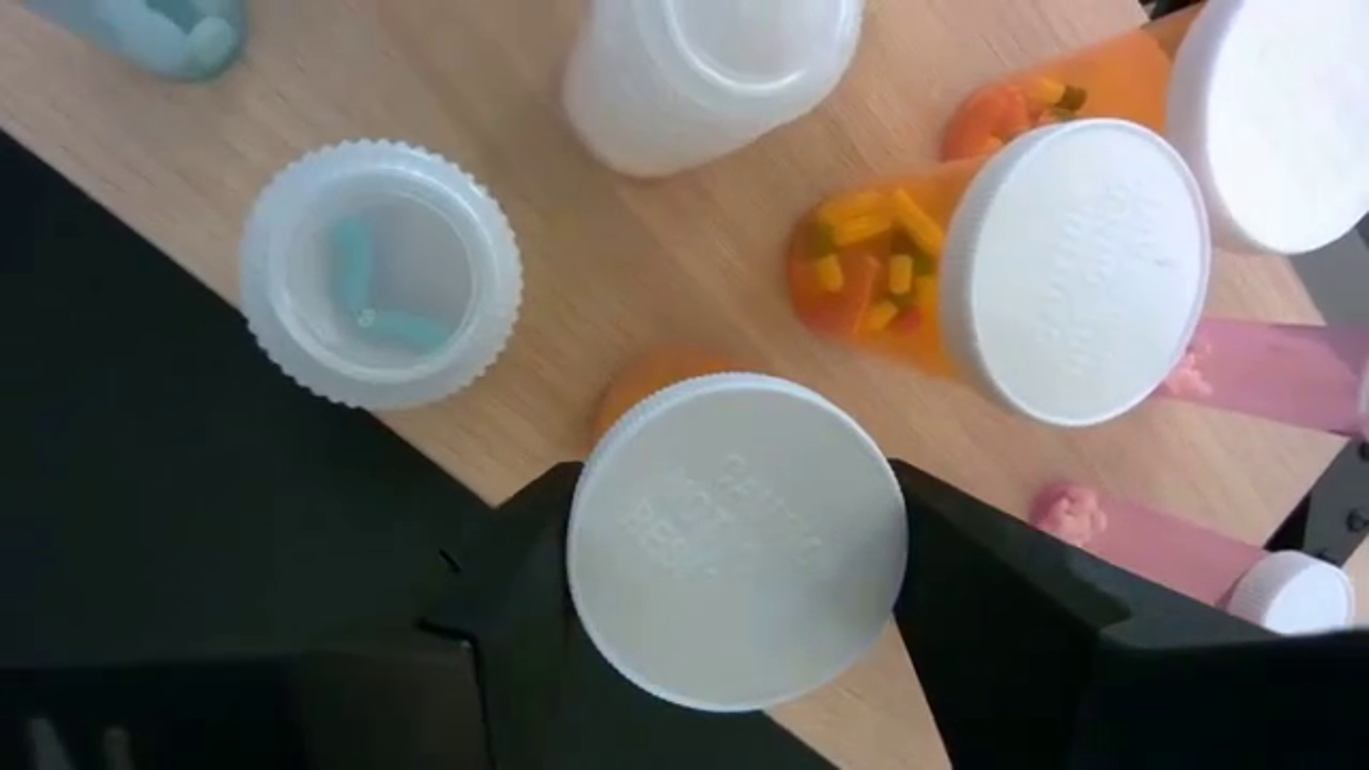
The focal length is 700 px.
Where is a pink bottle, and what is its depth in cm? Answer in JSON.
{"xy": [1267, 371], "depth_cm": 16.0}
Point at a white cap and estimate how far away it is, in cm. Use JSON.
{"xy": [739, 546], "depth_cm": 9.0}
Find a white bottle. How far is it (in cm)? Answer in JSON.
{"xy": [696, 73], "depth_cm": 8.9}
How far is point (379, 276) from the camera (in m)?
0.081
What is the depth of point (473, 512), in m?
0.162
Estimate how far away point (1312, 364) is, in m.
0.149
